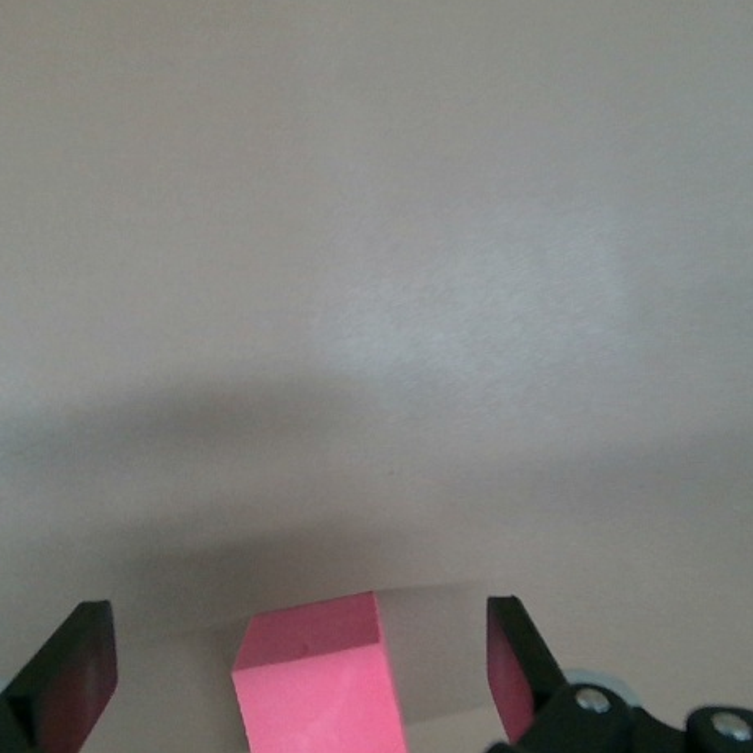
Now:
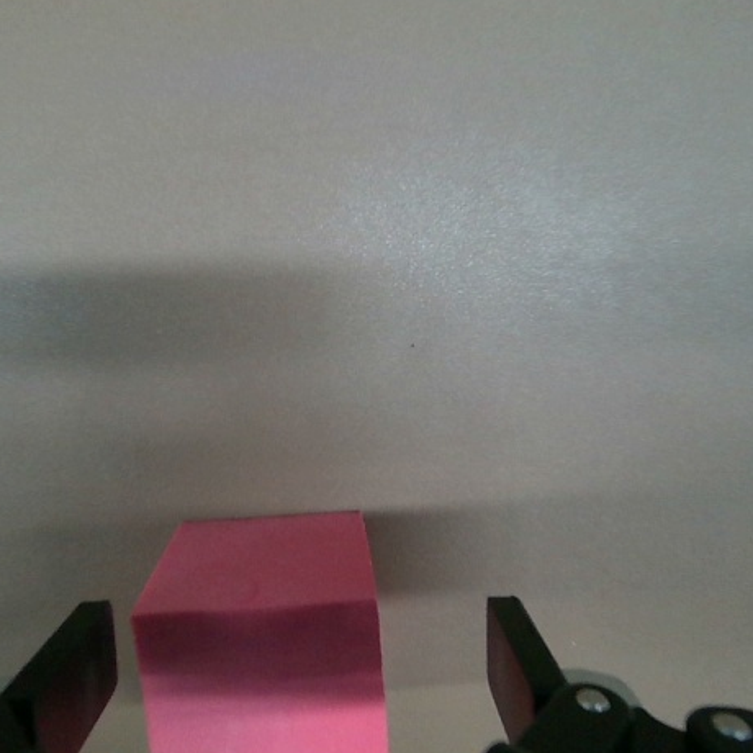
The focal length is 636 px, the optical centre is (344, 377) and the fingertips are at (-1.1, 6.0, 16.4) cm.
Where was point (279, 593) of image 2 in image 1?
[321, 648]
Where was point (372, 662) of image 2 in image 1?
[387, 687]
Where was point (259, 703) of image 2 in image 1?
[317, 723]
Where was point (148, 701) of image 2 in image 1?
[247, 730]
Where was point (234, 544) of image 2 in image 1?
[290, 623]
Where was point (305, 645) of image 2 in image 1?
[343, 681]
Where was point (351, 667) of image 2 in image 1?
[374, 692]
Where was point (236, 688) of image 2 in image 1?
[302, 714]
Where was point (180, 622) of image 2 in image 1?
[262, 675]
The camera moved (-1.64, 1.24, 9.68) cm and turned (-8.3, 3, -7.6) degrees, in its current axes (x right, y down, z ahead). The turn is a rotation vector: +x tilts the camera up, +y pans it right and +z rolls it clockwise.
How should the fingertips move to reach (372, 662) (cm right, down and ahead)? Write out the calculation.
Match in image 1: (387, 687)
Lens distortion: small
With the camera's turn undone = (387, 687) rotated by (8.3, -3, 7.6) degrees = (319, 580)
Disparity in y = 580 - 662 = -82 px
Pixels from centre = 580 - 377 = 203 px
Depth = (focal length · move down - pixels from centre · move ahead) / disparity = (636 · 1.24 - 203 · 9.68) / (-82) = (788.64 - 1965.04) / (-82) = -1176.4 / (-82) = 14.3 cm
Right of the camera = (x - centre x) · depth / focal length = (372 - 344) · 14.3 / 636 = 0.6 cm
Down from the camera = (y - centre y) · depth / focal length = (662 - 377) · 14.3 / 636 = 6.4 cm
Offset = (right, down, depth) - fingertips = (0.6, 6.4, 14.3) - (-1.1, 6.0, 16.4) = (1.7, 0.4, -2.1) cm
Between the fingers? yes
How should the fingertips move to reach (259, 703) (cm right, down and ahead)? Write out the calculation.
Match in image 1: (317, 723)
Lens distortion: small
With the camera's turn undone = (317, 723) rotated by (8.3, -3, 7.6) degrees = (249, 605)
Disparity in y = 605 - 703 = -98 px
Pixels from centre = 605 - 377 = 228 px
Depth = (focal length · move down - pixels from centre · move ahead) / disparity = (636 · 1.24 - 228 · 9.68) / (-98) = (788.64 - 2207.04) / (-98) = -1418.4 / (-98) = 14.5 cm
Right of the camera = (x - centre x) · depth / focal length = (259 - 344) · 14.5 / 636 = -1.9 cm
Down from the camera = (y - centre y) · depth / focal length = (703 - 377) · 14.5 / 636 = 7.4 cm
Offset = (right, down, depth) - fingertips = (-1.9, 7.4, 14.5) - (-1.1, 6.0, 16.4) = (-0.8, 1.4, -1.9) cm
Between the fingers? maybe
